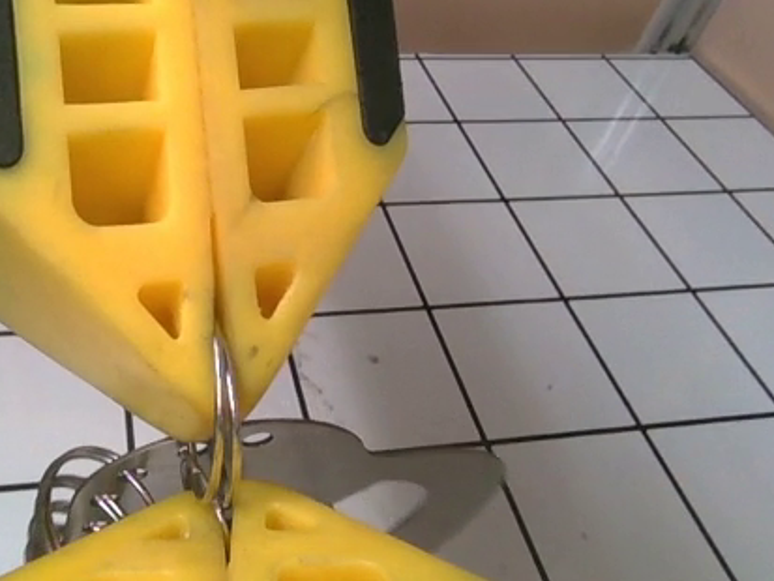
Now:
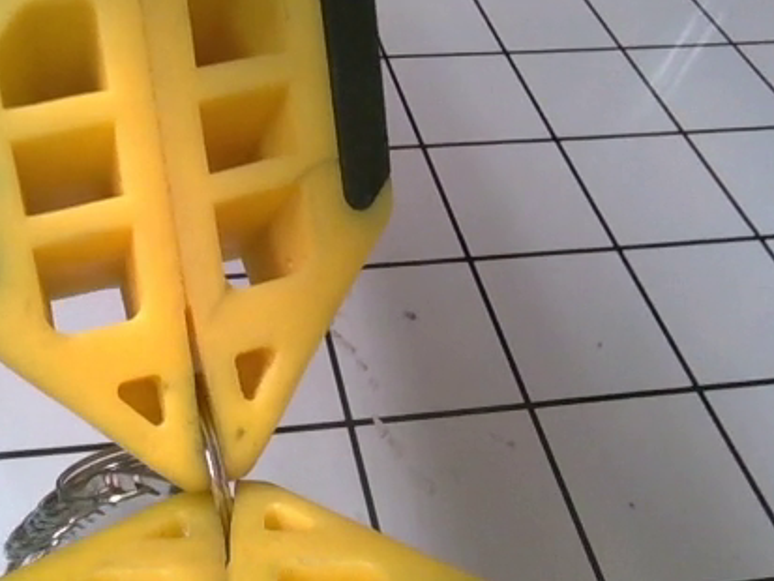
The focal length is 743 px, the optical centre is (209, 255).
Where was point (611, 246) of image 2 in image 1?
[558, 297]
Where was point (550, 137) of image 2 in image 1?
[499, 198]
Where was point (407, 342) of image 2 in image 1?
[370, 383]
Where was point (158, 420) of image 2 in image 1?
[175, 333]
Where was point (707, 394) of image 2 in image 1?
[650, 433]
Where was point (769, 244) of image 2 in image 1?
[700, 296]
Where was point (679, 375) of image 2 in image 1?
[623, 415]
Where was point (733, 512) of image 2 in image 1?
[677, 542]
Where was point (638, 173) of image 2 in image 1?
[580, 231]
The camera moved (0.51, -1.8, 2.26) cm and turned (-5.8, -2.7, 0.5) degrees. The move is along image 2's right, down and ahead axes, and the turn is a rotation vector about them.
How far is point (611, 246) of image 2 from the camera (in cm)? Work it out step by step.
Match in image 1: (558, 297)
Lens distortion: small
Without the rotation = (558, 297) rotated by (5.8, 2.7, -0.5) degrees = (602, 219)
Disparity in y = 219 - 246 = -27 px
Pixels from centre = 219 - 255 = -36 px
Depth = (focal length * move down - pixels from centre * move ahead) / disparity = (743 * (-1.8) - (-36) * 2.26) / (-27) = (-1337.4 - (-81.36)) / (-27) = -1256.04 / (-27) = 46.5 cm
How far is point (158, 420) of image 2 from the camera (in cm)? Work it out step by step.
Match in image 1: (175, 333)
Lens distortion: small
Without the rotation = (175, 333) rotated by (5.8, 2.7, -0.5) degrees = (211, 258)
Disparity in y = 258 - 420 = -162 px
Pixels from centre = 258 - 255 = 3 px
Depth = (focal length * move down - pixels from centre * move ahead) / disparity = (743 * (-1.8) - 3 * 2.26) / (-162) = (-1337.4 - 6.78) / (-162) = -1344.18 / (-162) = 8.3 cm
